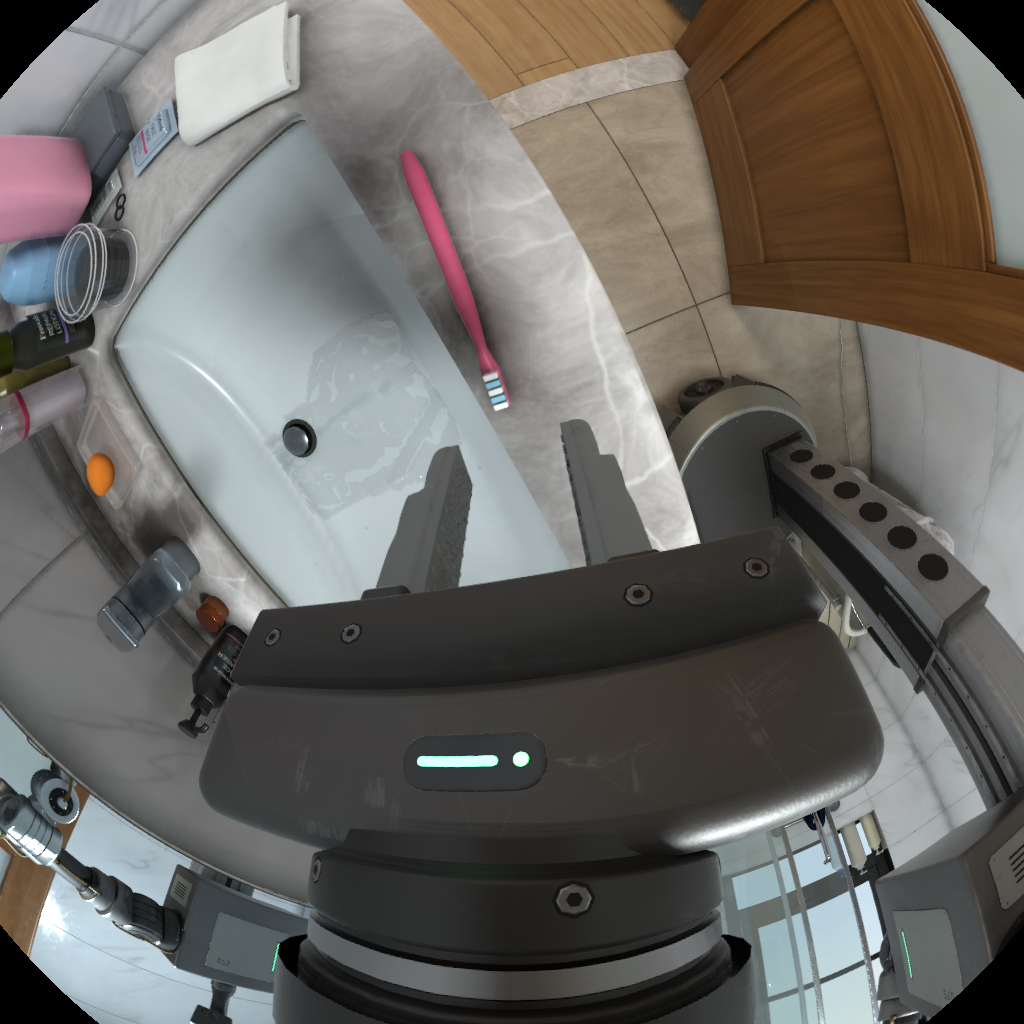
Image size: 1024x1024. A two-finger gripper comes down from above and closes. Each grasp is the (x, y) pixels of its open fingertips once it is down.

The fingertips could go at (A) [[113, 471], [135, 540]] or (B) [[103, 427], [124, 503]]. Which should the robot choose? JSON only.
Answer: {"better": "B", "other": "finger_hits_object"}

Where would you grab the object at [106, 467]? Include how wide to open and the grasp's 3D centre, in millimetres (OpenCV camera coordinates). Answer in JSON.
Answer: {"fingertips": [[105, 440], [116, 491]], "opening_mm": 61, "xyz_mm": [-427, -48, 265]}

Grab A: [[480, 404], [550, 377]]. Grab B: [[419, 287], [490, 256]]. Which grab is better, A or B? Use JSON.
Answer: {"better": "B", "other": "off_balance"}

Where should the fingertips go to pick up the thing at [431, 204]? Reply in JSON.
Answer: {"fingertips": [[428, 284], [482, 263]]}

